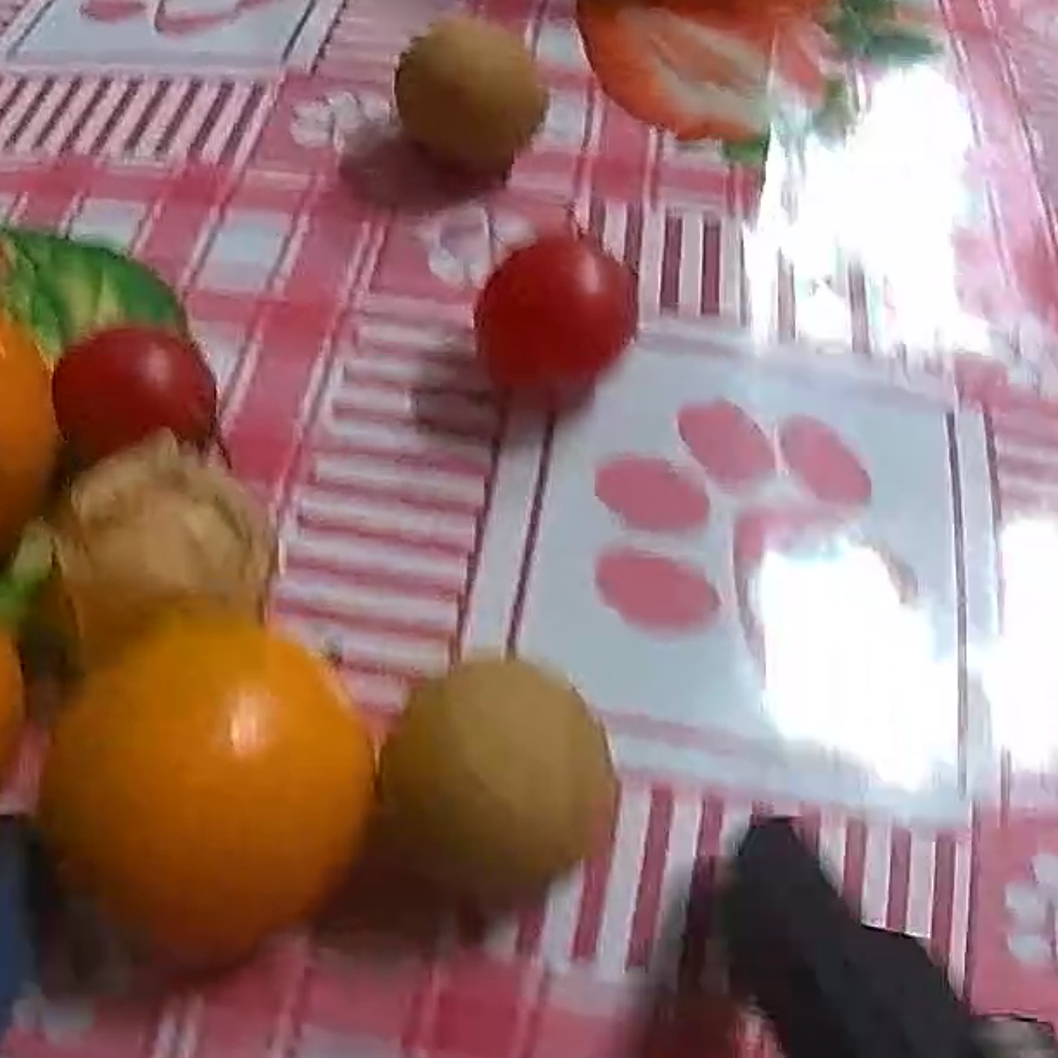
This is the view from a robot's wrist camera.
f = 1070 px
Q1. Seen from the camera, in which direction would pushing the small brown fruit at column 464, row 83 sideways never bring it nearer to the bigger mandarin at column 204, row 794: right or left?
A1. right

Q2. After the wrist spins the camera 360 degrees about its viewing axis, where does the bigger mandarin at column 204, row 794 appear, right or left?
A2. left

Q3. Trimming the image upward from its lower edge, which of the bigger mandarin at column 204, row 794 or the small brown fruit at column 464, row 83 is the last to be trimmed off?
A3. the small brown fruit

